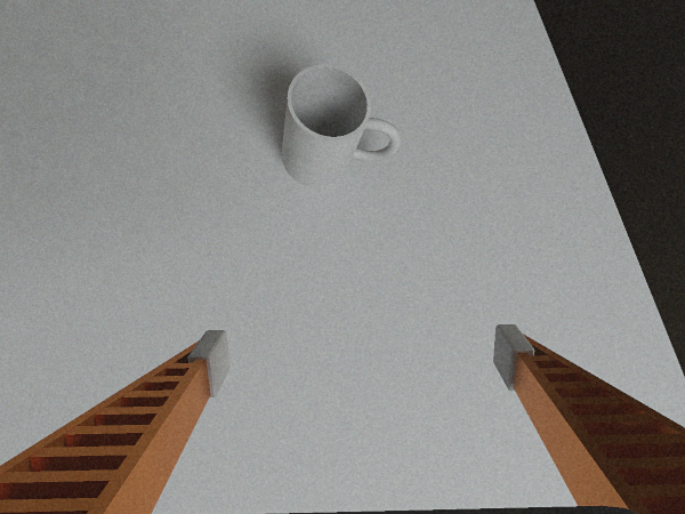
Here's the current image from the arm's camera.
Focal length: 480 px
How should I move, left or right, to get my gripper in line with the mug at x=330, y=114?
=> I'd say left.
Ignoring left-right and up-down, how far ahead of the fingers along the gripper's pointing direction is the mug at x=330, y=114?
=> It's 34.7 cm.
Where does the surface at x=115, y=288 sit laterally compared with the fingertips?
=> Probably 20.7 cm left.
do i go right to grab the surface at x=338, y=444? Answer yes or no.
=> No
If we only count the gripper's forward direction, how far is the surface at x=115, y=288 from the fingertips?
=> Around 25.7 cm to go.
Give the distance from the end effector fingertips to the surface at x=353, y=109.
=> About 32.4 cm from the surface at x=353, y=109.
